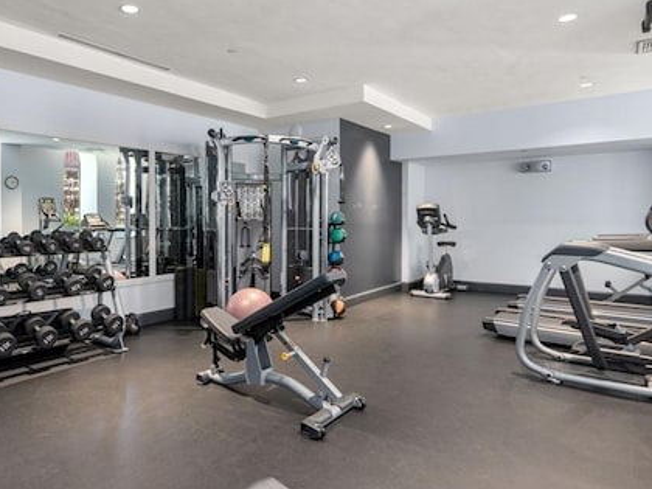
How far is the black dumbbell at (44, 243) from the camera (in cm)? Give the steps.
Opposite edges: (29, 234), (59, 251)
Actual span ≈ 31.6 cm
Apparent span = sqrt((59 - 29)^2 + (251 - 234)^2) = 34 px
Focal length ≈ 450 px
Distance from the camera = focal length * actual span / apparent span = 450 * 31.6 / 34 = 418.2 cm
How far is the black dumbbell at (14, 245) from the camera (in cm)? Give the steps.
Opposite edges: (0, 242), (32, 242)
Actual span ≈ 28.7 cm
Apparent span = 32 - 0 = 32 px
Distance from the camera = focal length * actual span / apparent span = 450 * 28.7 / 32 = 403.6 cm
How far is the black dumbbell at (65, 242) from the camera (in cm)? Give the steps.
Opposite edges: (52, 232), (83, 250)
Actual span ≈ 34.9 cm
Apparent span = sqrt((83 - 52)^2 + (250 - 232)^2) = 36 px
Distance from the camera = focal length * actual span / apparent span = 450 * 34.9 / 36 = 436.2 cm
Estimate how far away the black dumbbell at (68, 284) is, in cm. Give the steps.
Opposite edges: (55, 283), (83, 283)
Actual span ≈ 26.6 cm
Apparent span = 83 - 55 = 28 px
Distance from the camera = focal length * actual span / apparent span = 450 * 26.6 / 28 = 427.5 cm
